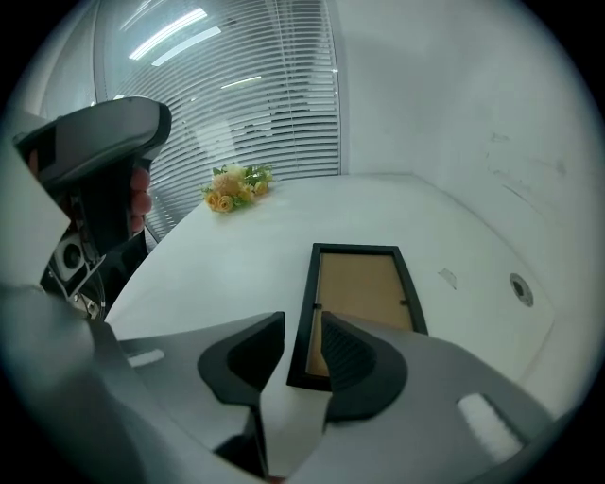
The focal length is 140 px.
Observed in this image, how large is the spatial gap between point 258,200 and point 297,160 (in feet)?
0.87

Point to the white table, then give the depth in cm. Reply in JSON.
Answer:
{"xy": [236, 255], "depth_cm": 21.9}

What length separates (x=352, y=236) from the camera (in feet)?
0.74

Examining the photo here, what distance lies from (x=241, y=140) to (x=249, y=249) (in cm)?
48.2

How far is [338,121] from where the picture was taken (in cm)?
42.4

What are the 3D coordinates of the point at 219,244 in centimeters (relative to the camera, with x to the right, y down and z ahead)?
(-15.6, 0.8, 24.9)

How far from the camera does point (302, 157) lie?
1.688 ft

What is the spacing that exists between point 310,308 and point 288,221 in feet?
0.59

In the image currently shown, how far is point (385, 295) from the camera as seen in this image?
0.443ft

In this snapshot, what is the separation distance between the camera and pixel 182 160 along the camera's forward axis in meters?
0.47

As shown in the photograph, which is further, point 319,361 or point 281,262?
point 281,262

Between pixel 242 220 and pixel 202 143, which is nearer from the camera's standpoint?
pixel 242 220

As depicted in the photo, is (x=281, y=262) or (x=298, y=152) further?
(x=298, y=152)

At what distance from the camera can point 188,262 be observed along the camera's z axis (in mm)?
218

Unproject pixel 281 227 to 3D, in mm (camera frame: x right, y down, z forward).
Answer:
(-40, -25, 268)

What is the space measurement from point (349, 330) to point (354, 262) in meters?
0.10

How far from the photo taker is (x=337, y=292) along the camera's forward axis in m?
0.14

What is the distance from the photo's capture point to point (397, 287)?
0.456 ft

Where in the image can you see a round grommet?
(519,289)
